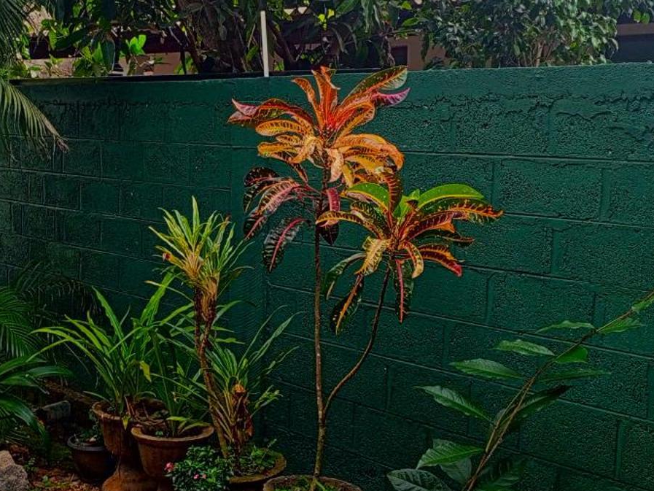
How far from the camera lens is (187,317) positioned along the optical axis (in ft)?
14.5

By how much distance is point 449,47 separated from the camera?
6040mm

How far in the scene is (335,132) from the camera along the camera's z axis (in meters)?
3.49

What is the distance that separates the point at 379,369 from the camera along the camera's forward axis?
4.04m

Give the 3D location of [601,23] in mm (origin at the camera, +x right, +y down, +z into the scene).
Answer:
(1485, -1209, 6415)

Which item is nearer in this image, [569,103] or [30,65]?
[569,103]

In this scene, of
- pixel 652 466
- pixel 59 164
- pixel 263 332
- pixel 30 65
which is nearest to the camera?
pixel 652 466

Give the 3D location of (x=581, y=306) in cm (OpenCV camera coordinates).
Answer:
(74, 18, 347)

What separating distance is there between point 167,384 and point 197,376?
16cm

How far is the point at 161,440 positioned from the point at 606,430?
5.29 ft

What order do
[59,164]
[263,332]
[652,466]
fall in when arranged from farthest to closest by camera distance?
[59,164] → [263,332] → [652,466]

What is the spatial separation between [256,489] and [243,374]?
0.46 meters

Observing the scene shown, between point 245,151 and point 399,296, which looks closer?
point 399,296

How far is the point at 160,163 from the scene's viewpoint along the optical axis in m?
4.92

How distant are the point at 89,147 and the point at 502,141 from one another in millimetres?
2369

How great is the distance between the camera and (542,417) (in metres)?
3.58

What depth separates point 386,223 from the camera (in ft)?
11.2

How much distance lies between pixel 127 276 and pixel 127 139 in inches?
24.7

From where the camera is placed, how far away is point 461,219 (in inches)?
135

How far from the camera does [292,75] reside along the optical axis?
4439 mm

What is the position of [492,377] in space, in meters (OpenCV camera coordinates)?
(0.47, 0.38, 3.35)

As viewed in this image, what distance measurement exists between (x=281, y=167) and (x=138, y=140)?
98 cm

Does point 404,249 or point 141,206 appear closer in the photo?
point 404,249
